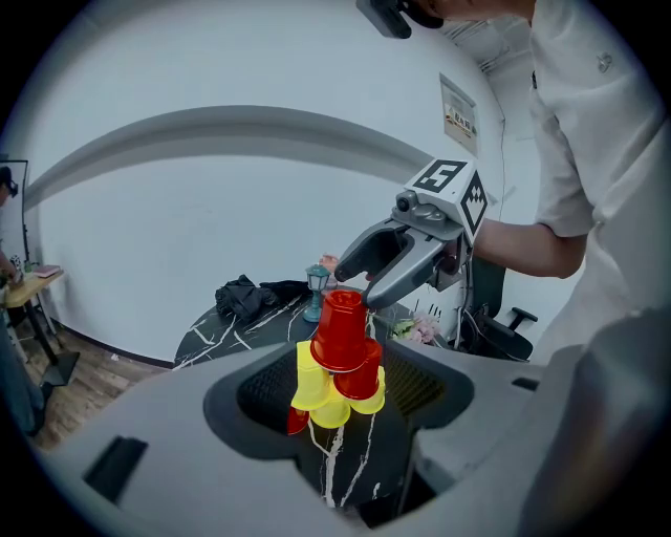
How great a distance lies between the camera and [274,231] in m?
0.71

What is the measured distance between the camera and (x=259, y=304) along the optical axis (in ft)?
1.59

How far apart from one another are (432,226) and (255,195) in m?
0.74

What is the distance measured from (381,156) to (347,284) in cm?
75.4

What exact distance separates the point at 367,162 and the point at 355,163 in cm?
7.0

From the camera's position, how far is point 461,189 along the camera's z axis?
11.4 centimetres

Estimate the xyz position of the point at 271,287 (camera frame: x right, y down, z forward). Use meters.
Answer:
(-0.253, 0.086, 0.572)

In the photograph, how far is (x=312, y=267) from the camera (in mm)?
477

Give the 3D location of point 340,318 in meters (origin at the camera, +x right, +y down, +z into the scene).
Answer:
(0.003, 0.053, 0.152)

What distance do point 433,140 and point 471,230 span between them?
3.024 ft

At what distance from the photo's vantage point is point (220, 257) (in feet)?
2.19

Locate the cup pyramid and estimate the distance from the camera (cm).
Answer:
(336, 383), 20.6 cm

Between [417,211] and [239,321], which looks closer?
[417,211]

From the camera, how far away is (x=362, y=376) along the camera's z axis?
0.19 metres

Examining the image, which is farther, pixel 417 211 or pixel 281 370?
pixel 417 211

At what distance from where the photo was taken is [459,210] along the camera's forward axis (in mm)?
119

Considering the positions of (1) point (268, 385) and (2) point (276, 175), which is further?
(2) point (276, 175)

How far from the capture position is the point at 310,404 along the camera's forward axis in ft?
0.57
